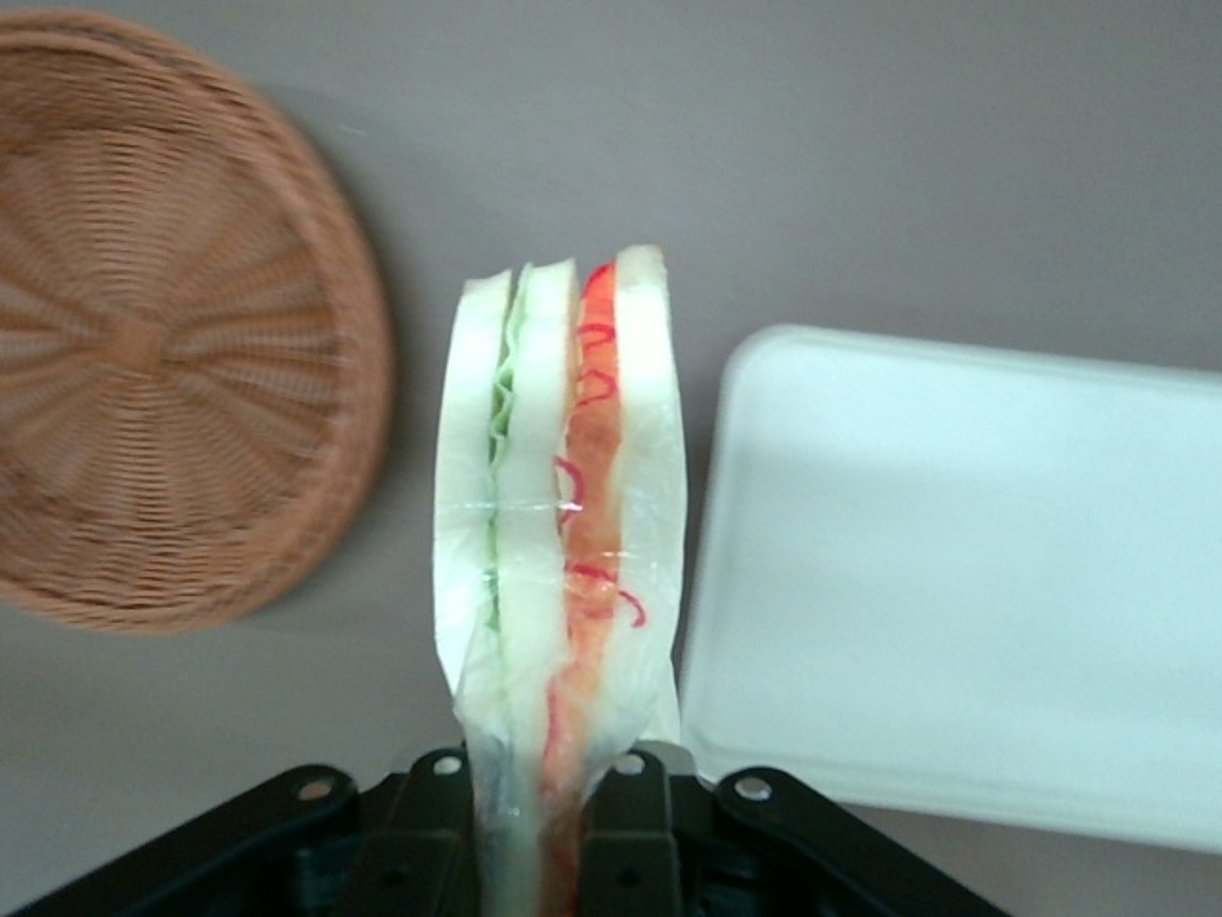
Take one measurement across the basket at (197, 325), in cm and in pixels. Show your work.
Actual size ~ 26.9 cm
Edges: (195, 54), (195, 627)
Size in pixels = 627 - 54 = 573 px
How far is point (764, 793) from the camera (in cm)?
10.6
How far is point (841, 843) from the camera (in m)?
0.096
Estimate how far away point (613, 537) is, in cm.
13.3
